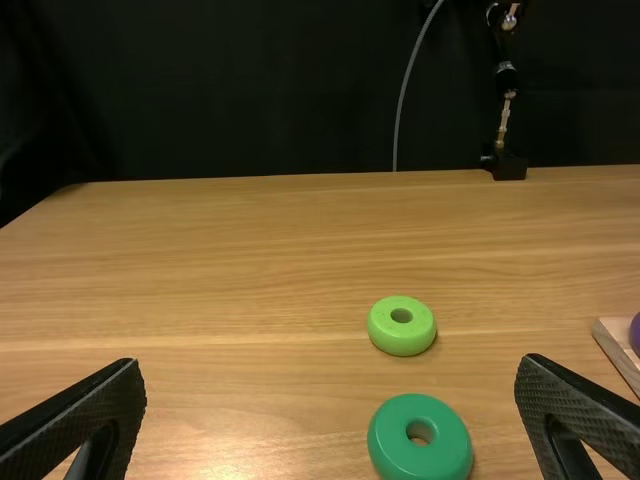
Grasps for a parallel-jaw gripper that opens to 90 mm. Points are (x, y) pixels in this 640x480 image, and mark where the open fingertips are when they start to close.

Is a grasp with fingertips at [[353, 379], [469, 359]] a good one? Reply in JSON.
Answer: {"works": false, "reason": "misses"}

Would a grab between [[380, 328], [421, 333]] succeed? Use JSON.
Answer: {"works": false, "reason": "too_narrow"}

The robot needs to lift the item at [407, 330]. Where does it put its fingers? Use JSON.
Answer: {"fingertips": [[354, 325], [448, 337]]}

